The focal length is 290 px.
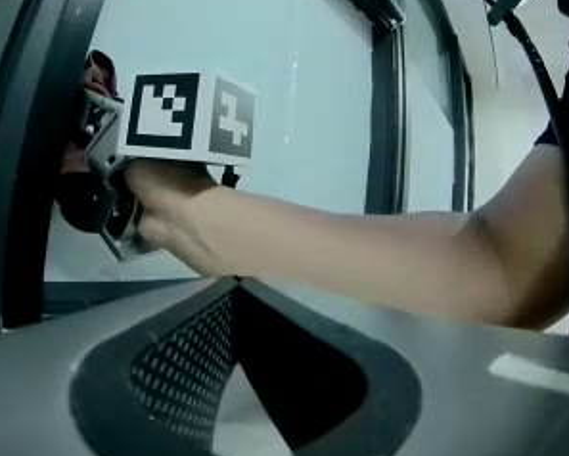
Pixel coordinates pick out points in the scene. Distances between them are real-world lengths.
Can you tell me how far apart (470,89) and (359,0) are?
9.735ft

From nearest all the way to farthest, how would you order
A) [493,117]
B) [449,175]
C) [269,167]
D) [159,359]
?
1. [159,359]
2. [269,167]
3. [449,175]
4. [493,117]

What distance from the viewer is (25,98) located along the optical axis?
0.16 meters

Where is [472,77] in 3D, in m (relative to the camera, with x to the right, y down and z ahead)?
(2.226, -1.551, 2.783)

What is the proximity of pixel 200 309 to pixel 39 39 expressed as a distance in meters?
0.25

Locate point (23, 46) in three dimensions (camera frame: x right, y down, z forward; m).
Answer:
(-0.216, -0.136, 0.148)

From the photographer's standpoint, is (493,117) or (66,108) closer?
(66,108)

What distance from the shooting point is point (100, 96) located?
207 millimetres

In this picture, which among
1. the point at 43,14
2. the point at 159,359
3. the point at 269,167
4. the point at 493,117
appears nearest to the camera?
the point at 159,359

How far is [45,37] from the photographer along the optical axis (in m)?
0.15

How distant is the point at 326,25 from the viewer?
0.61 metres

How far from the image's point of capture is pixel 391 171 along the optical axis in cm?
82.6

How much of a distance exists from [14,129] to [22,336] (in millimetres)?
200

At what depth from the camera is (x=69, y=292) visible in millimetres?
278

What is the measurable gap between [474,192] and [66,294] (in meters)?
3.49

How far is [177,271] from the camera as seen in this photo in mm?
411

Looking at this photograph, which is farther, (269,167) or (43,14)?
(269,167)

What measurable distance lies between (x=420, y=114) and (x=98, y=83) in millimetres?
1440

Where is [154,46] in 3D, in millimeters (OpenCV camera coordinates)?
(-173, -236, 307)

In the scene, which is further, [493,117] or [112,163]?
[493,117]

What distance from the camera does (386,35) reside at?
0.79 metres

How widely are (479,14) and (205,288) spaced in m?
2.81

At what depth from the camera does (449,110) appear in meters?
2.00
